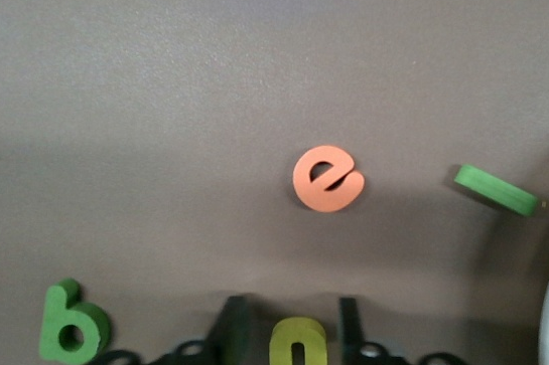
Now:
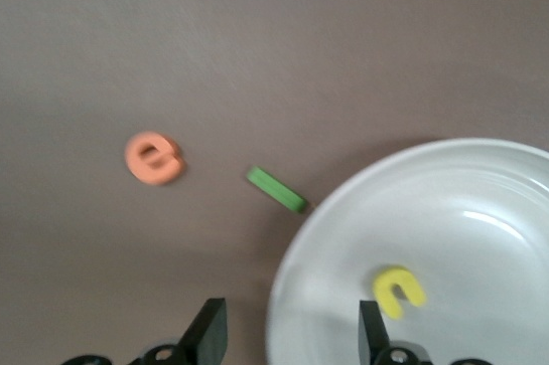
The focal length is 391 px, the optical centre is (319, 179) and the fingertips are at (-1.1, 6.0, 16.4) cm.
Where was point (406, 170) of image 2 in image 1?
out of view
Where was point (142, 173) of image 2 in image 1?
[317, 199]
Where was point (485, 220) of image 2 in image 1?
out of view
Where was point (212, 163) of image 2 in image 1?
[400, 170]
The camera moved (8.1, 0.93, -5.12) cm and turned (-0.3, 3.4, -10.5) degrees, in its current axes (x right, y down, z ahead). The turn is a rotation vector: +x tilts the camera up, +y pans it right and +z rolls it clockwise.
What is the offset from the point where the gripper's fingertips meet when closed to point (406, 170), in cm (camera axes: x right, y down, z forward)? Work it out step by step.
In image 1: out of view, so can't triangulate
Depth by eye ≈ 19.6 cm
Right of the camera = (x − centre x) × depth / focal length = (406 − 319) × 19.6 / 391 = 4.4 cm
Down from the camera = (y − centre y) × depth / focal length = (170 − 179) × 19.6 / 391 = -0.5 cm
Offset = (right, down, depth) − fingertips = (4.4, -0.5, 19.6) − (-1.1, 6.0, 16.4) = (5.5, -6.5, 3.2) cm
Would closing now pinch that exact spot? no
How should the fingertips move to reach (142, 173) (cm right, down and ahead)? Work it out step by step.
In image 1: (317, 199)
Lens distortion: small
Corrected for the turn = (317, 199) rotated by (0.3, -3.4, 10.5) degrees = (290, 194)
Disparity in x = 290 − 142 = 148 px
Pixels from centre = 290 − 319 = -29 px
Depth = (focal length × move right − pixels from centre × move ahead) / disparity = (391 × 8.1 − (-29) × (-5.12)) / 148 = (3167.1 − 148.48) / 148 = 3018.62 / 148 = 20.4 cm
Right of the camera = (x − centre x) × depth / focal length = (142 − 319) × 20.4 / 391 = -9.2 cm
Down from the camera = (y − centre y) × depth / focal length = (173 − 179) × 20.4 / 391 = -0.3 cm
Offset = (right, down, depth) − fingertips = (-9.2, -0.3, 20.4) − (-1.1, 6.0, 16.4) = (-8.1, -6.3, 4.0) cm
Would closing now pinch that exact spot? no
